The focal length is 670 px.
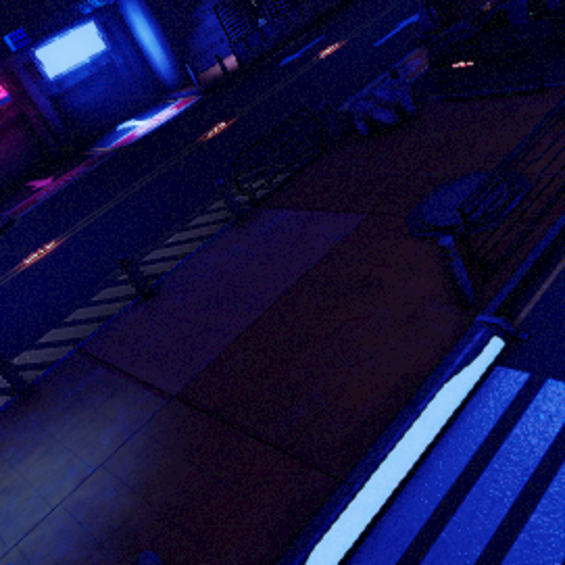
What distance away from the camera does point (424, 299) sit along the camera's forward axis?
9.54 metres

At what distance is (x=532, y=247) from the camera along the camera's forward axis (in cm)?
935

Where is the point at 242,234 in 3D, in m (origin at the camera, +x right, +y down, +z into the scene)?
(-0.80, -1.06, 14.50)

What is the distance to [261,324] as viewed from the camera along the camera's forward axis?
11066 mm

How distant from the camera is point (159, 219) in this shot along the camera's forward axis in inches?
726

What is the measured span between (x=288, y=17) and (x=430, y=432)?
28.0 metres

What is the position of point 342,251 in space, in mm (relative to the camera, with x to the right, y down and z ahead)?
(1116, -572, 11842)

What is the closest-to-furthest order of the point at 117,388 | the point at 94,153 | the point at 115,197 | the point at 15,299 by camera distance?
the point at 117,388 → the point at 15,299 → the point at 115,197 → the point at 94,153

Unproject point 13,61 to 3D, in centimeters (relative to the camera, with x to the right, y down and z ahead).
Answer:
(-1169, -976, 3011)

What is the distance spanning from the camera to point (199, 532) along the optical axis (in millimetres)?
7888

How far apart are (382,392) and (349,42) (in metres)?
21.0

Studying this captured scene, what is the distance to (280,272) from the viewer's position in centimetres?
1228

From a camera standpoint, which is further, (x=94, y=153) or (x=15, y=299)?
(x=94, y=153)

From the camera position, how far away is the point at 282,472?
8.04m

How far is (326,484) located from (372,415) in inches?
40.9

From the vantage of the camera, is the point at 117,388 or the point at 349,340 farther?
the point at 117,388

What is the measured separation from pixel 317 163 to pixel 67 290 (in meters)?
6.95

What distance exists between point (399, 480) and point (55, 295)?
12219mm

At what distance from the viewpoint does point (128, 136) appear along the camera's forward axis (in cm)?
2973

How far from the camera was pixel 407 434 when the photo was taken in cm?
762

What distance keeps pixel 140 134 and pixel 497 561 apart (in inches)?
1016

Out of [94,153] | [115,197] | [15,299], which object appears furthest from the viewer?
[94,153]

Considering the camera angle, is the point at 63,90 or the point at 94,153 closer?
the point at 94,153
